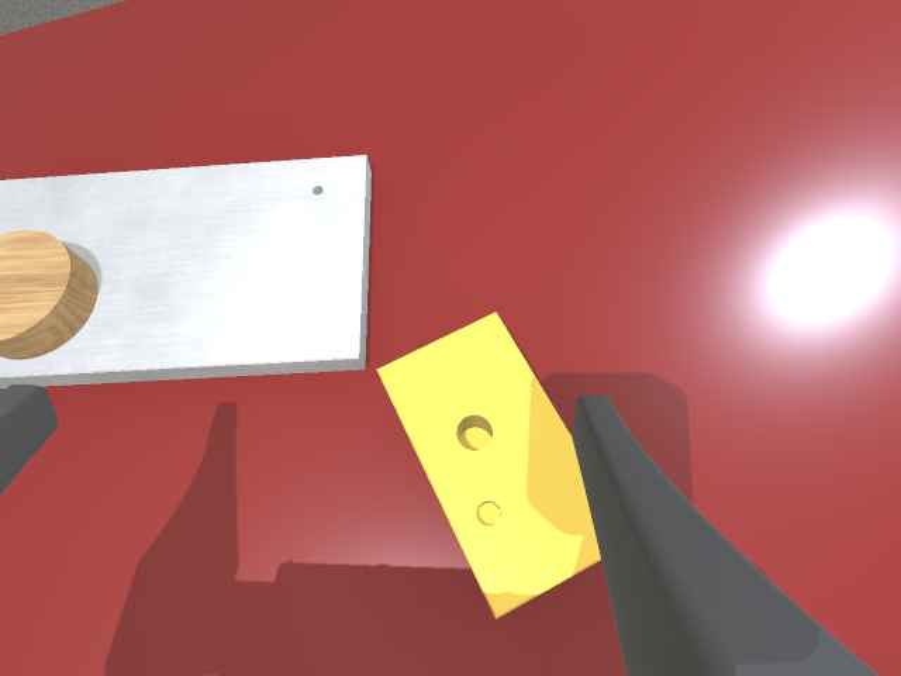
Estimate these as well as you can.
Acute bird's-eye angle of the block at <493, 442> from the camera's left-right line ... 63°
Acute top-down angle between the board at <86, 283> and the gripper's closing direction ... 3°
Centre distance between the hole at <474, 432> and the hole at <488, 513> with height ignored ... 21 mm
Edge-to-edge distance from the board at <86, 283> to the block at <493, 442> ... 14 mm
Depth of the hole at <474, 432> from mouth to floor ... 13 mm
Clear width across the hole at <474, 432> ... 10 mm
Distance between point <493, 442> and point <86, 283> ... 146 mm
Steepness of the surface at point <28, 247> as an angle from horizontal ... 0°
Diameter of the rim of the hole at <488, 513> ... 6 mm
